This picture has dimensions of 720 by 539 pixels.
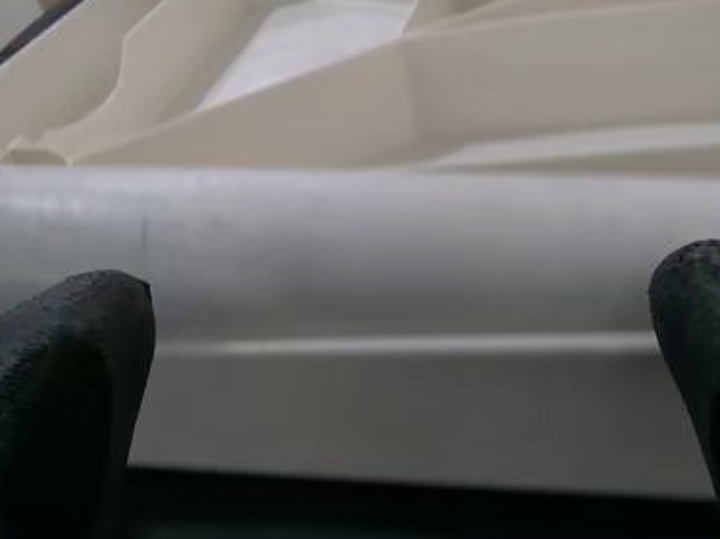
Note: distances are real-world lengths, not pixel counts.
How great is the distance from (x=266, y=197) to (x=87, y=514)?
0.06m

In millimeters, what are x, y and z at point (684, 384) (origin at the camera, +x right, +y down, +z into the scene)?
(38, 13, 94)

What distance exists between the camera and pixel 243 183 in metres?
0.13

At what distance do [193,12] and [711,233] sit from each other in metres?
0.25

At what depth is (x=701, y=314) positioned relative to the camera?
0.291ft

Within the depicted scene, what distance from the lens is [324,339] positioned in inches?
4.71

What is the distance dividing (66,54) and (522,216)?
214mm

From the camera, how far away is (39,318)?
7.9cm

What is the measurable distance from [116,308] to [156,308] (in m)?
0.03

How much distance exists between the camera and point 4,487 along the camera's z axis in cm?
6.5

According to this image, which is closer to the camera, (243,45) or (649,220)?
(649,220)

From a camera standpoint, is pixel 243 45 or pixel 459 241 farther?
pixel 243 45

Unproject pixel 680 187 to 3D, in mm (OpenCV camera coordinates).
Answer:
(45, -12, 110)

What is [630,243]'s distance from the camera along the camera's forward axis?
0.10 m

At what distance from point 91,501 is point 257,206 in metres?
0.06

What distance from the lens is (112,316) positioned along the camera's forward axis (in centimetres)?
8.7

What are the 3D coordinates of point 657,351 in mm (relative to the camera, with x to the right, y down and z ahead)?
(38, 10, 102)

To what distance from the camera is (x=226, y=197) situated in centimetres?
12.6

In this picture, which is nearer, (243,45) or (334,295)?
(334,295)

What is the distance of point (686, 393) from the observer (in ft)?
0.31
